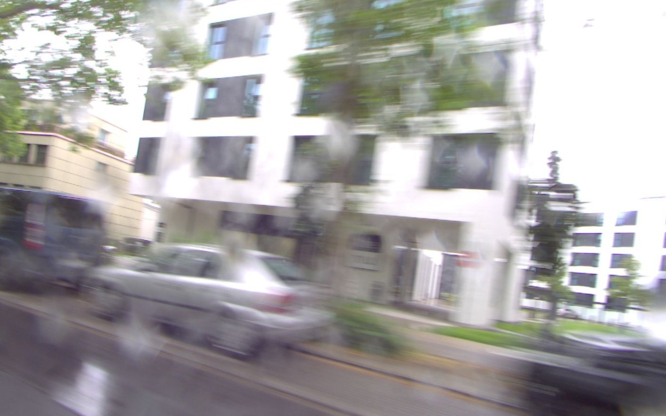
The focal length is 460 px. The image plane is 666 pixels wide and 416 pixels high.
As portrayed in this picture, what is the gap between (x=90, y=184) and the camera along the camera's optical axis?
3359cm

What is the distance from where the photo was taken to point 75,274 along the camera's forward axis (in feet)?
28.4

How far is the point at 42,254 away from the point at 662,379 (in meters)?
9.14

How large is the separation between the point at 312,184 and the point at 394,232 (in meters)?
6.11

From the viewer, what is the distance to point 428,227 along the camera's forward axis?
2143cm

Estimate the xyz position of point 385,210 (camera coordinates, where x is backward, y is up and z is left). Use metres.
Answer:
(-19.29, -0.14, -2.11)

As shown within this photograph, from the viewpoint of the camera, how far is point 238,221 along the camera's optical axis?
26.3m

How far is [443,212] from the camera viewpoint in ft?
60.1

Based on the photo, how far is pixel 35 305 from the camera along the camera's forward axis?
7.50 metres

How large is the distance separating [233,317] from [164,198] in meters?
20.8

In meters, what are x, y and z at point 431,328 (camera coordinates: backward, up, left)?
(-13.67, -3.42, -2.87)

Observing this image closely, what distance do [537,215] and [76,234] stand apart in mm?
11565

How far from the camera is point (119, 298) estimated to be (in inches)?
279

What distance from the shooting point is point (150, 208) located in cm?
4672

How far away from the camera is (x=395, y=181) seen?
19360mm

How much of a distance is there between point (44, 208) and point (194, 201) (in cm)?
1989

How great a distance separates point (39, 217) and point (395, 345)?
688 centimetres

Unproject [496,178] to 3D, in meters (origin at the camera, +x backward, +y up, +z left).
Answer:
(-17.90, 0.99, -5.97)

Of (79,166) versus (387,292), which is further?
(79,166)

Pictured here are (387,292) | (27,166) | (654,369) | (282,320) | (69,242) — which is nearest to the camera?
(654,369)

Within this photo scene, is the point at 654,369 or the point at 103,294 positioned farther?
the point at 103,294

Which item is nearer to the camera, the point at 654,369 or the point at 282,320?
the point at 654,369

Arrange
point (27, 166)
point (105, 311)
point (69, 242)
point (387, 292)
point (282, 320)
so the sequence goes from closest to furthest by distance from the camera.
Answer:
1. point (282, 320)
2. point (105, 311)
3. point (69, 242)
4. point (387, 292)
5. point (27, 166)
